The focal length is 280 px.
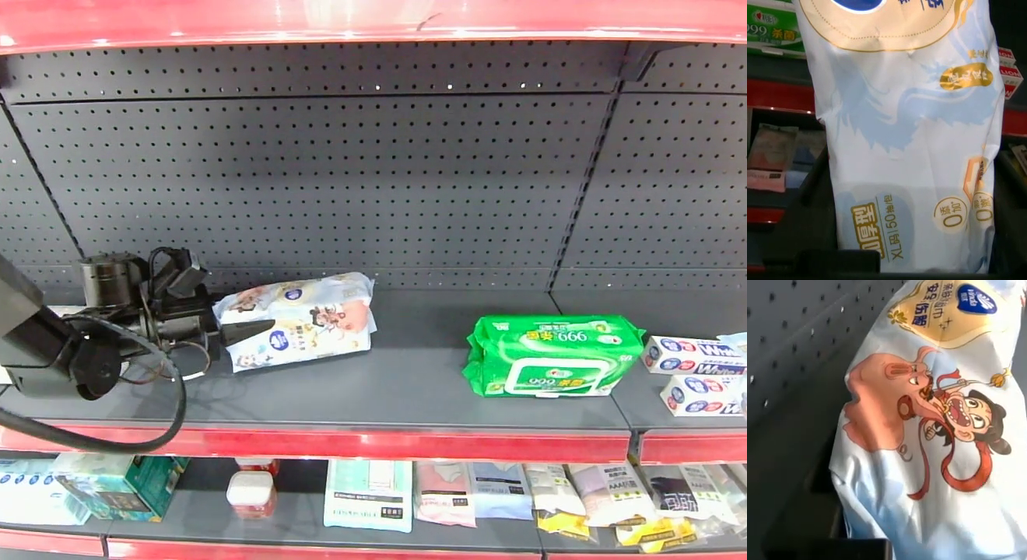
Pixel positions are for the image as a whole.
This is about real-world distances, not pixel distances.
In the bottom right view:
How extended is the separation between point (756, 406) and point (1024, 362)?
25.8 centimetres

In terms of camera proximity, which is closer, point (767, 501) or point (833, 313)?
point (767, 501)

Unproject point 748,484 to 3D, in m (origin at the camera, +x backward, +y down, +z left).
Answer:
(-0.231, 0.052, 0.112)

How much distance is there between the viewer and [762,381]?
24.7cm

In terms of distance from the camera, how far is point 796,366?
0.896 ft

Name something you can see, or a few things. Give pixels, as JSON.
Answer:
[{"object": "cartoon pack", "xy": [933, 410]}]

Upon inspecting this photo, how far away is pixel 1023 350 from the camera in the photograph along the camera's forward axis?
28.2 centimetres

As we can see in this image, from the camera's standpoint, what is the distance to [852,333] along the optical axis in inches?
12.81

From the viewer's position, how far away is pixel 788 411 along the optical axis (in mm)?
269

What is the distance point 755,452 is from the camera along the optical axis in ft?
0.807

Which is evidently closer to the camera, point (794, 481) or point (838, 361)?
point (794, 481)

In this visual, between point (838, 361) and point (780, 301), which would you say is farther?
point (838, 361)

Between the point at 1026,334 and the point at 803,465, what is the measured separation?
0.268 m

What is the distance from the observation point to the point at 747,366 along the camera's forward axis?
233 millimetres

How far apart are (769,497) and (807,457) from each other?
0.043 metres

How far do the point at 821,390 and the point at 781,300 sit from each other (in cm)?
8.8

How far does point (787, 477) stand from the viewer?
9.31 inches

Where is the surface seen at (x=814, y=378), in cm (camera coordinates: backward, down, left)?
(-29.1, -4.2, 7.5)
